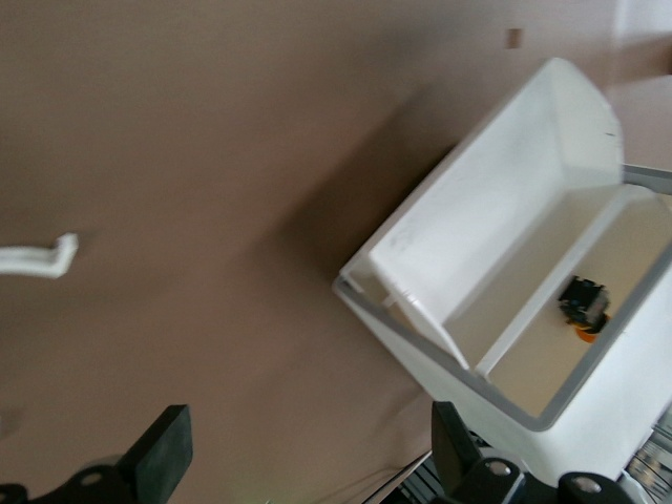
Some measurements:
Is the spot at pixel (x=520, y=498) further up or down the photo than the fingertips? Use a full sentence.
The spot at pixel (x=520, y=498) is further down in the photo.

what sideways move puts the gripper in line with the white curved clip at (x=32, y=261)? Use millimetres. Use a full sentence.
The left/right gap between the gripper fingers and the white curved clip at (x=32, y=261) measures 222 millimeters to the left.

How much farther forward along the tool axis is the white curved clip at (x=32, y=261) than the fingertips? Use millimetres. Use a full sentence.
The forward distance from the fingertips along the gripper's axis to the white curved clip at (x=32, y=261) is 144 millimeters.

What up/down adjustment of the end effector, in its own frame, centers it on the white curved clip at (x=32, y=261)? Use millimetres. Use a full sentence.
In gripper coordinates, the vertical delta from the gripper's pointing axis to the white curved clip at (x=32, y=261) is 46 millimeters up.

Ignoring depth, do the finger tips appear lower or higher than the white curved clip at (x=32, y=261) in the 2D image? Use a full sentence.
In the 2D image, the finger tips appear lower than the white curved clip at (x=32, y=261).

